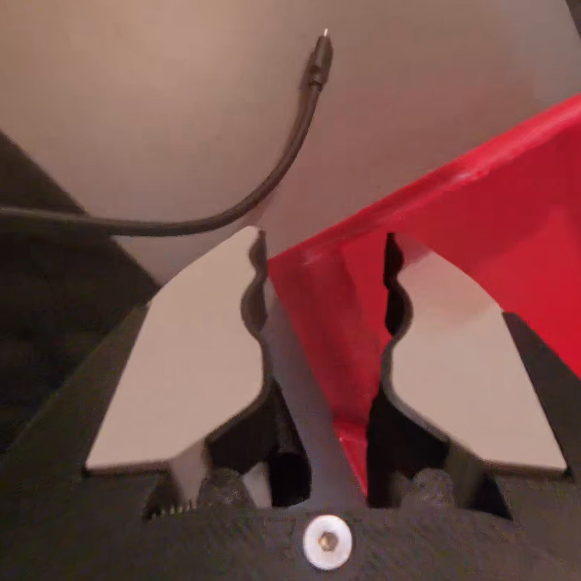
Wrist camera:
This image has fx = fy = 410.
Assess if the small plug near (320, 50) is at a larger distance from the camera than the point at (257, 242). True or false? True
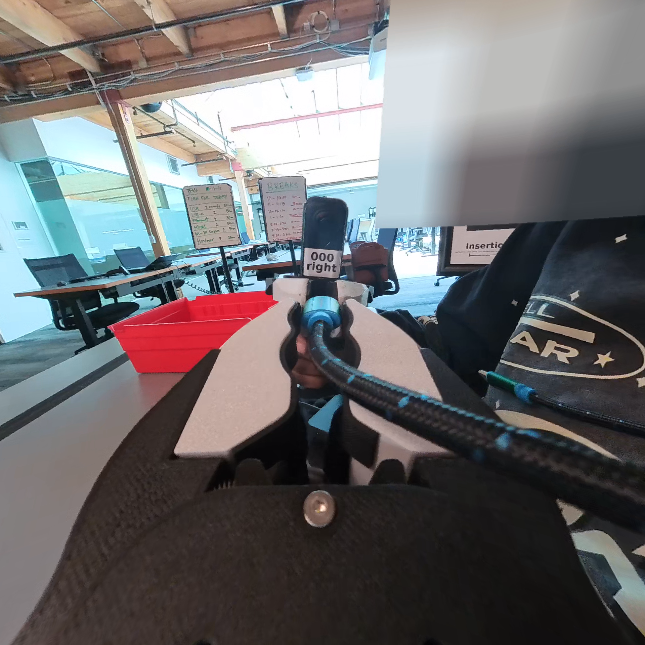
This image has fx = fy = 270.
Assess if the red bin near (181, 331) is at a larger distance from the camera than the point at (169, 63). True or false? False
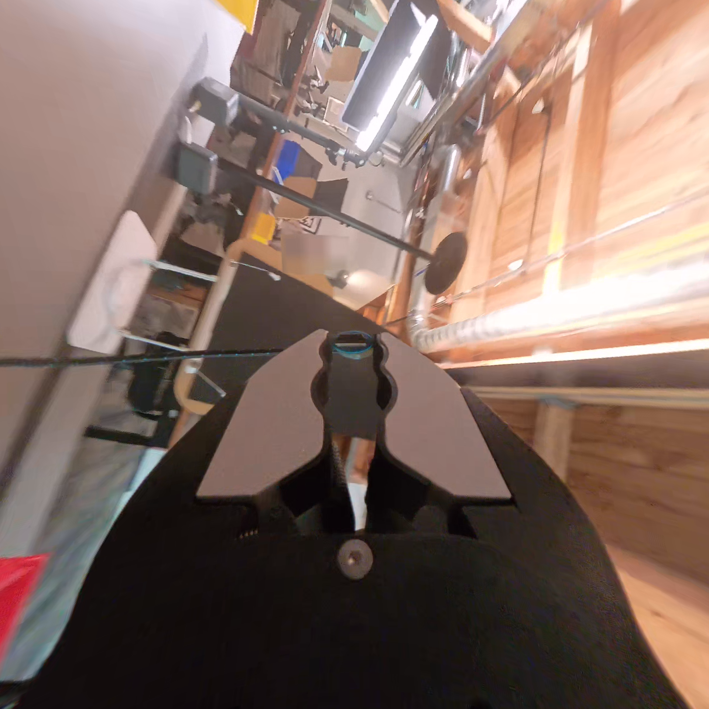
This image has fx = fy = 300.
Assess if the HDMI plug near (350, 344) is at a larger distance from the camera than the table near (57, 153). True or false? False
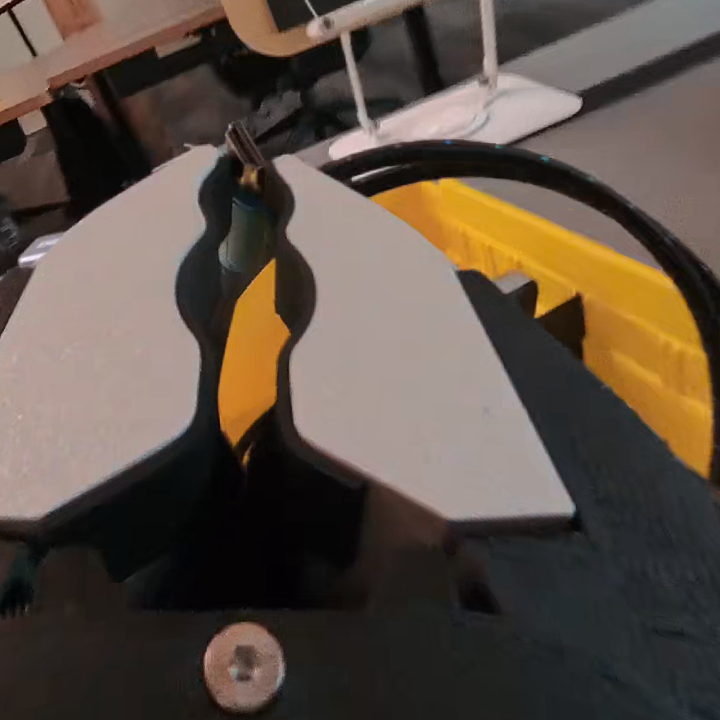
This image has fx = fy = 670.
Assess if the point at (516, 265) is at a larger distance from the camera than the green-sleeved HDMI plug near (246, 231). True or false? True
